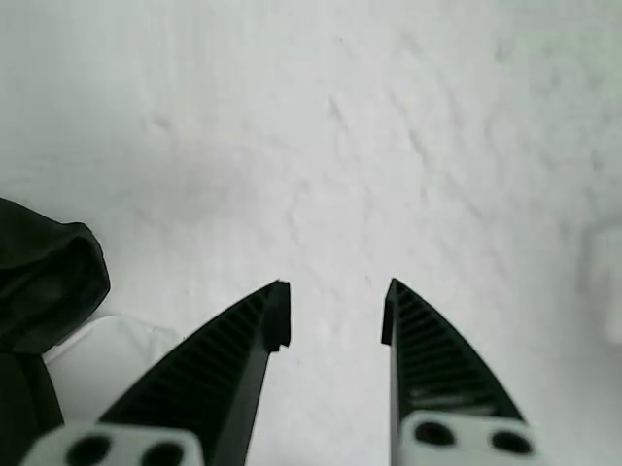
Can you tell how far point 20,60 is from the camera? Answer: About 7.8 in
Can you tell how far point 569,261 is from the camera? Answer: About 7.8 in
Can you tell how far point 394,142 is from the camera? Answer: About 7.6 in
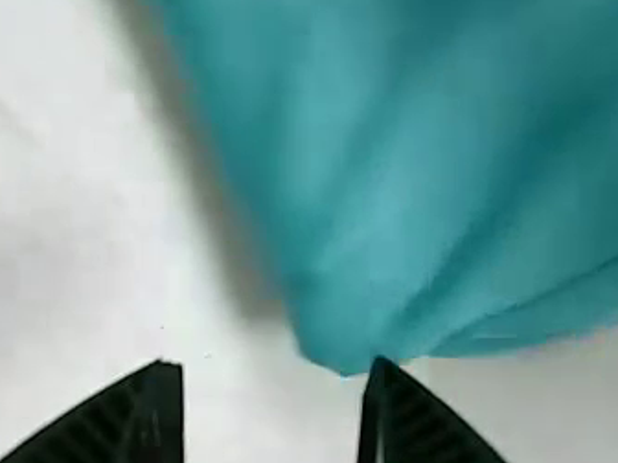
Can you tell how far point 298,440 is from the camera? Answer: About 8.3 in
Can you tell how far point 240,56 is from the camera? Answer: About 7.3 in
Can you tell how far point 499,215 is from the camera? Answer: About 7.7 in
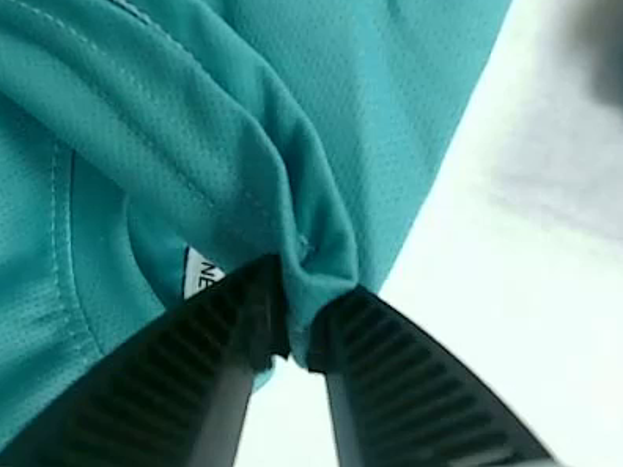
Can you tell how far point 488,277 is from the camera? Answer: About 7.0 in
Can you tell how far point 453,269 is from the camera? Answer: About 6.9 in
Can you tell how far point 282,22 is from the camera? Answer: About 5.6 in
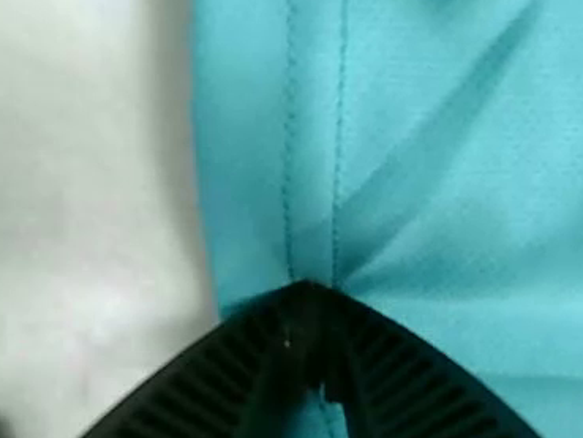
Can you tell how far point 81,373 is from the camera? Answer: About 5.8 in
Can you tell how far point 507,127 is from the camera? Answer: About 4.8 in
Can you tell how far point 214,165 is from the camera? Answer: About 4.8 in
